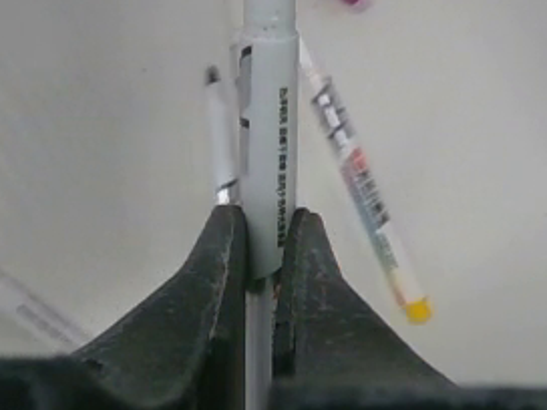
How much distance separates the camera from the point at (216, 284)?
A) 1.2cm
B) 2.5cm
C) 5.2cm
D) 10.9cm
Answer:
D) 10.9cm
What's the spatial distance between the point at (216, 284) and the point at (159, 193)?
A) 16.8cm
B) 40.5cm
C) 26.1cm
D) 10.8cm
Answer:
A) 16.8cm
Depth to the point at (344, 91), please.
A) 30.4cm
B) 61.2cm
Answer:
A) 30.4cm
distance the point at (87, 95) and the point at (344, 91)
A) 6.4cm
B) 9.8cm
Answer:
B) 9.8cm
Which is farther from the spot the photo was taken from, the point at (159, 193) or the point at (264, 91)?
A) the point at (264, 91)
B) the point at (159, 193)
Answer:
B) the point at (159, 193)
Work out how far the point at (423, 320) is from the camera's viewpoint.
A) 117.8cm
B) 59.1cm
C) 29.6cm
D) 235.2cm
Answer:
C) 29.6cm
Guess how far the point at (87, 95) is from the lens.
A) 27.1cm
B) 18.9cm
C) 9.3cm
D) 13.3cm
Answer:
A) 27.1cm
